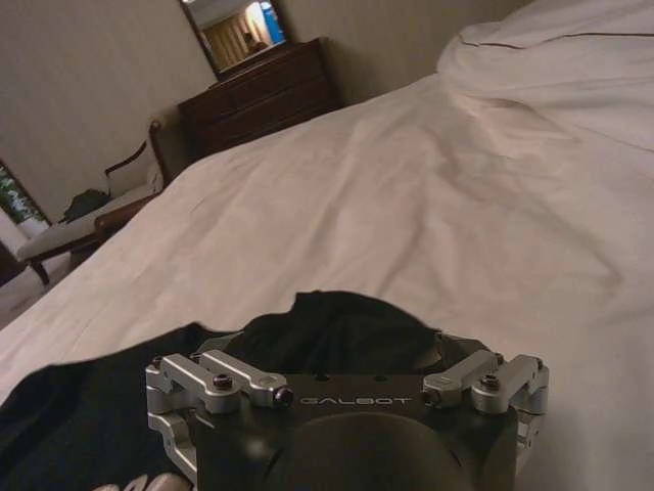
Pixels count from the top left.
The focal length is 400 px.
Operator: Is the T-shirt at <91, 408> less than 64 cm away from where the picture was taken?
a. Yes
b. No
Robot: a
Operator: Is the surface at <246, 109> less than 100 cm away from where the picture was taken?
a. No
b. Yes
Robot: a
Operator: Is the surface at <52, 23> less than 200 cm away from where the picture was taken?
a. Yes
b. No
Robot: b
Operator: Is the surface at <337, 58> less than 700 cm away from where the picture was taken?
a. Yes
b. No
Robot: a
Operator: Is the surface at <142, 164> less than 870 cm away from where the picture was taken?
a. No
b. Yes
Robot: b
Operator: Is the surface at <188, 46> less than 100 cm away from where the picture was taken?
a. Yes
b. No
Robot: b
